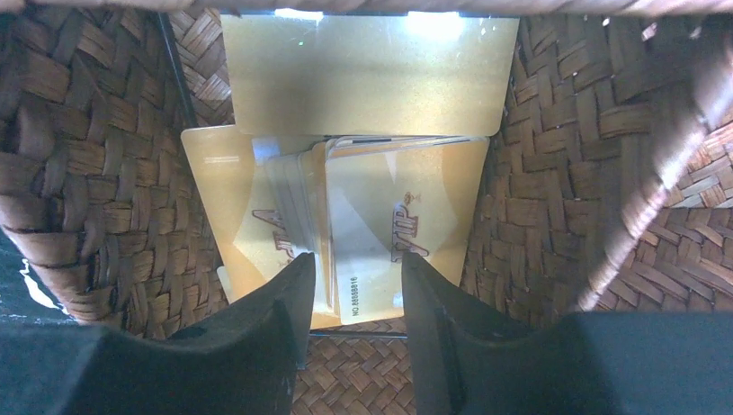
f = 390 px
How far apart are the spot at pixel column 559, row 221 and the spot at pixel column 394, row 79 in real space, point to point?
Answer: The estimated distance from the spot at pixel column 394, row 79 to the spot at pixel column 559, row 221 is 64 millimeters.
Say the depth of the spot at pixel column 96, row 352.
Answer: The picture puts the spot at pixel column 96, row 352 at a depth of 32 millimeters.
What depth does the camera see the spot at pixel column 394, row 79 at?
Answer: Along the camera's viewing axis, the spot at pixel column 394, row 79 is 121 millimeters out.
